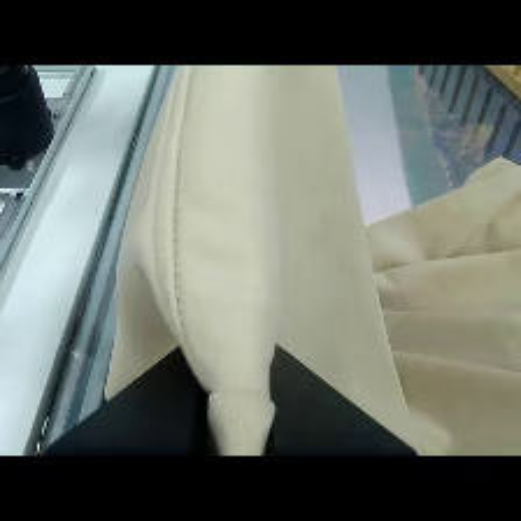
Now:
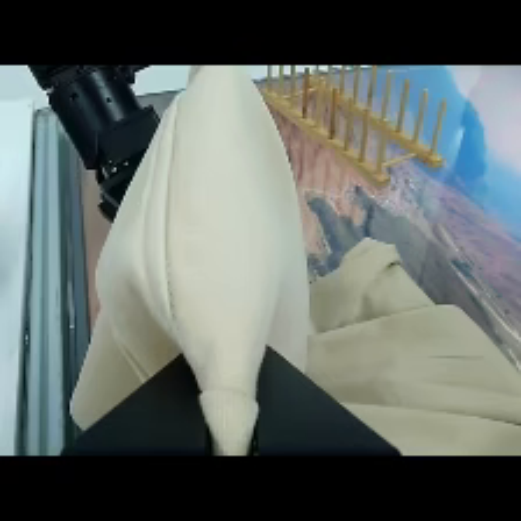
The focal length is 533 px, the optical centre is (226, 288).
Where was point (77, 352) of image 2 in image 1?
hidden
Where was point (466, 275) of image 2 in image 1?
out of view
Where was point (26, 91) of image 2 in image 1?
out of view
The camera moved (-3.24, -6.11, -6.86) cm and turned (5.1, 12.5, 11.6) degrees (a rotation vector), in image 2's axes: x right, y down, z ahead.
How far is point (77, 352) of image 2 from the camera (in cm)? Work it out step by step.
Same point in image 1: hidden, so can't triangulate
Estimated depth: about 57.7 cm
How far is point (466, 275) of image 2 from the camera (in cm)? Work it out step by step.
Same point in image 1: out of view, so can't triangulate
Estimated depth: about 63.6 cm
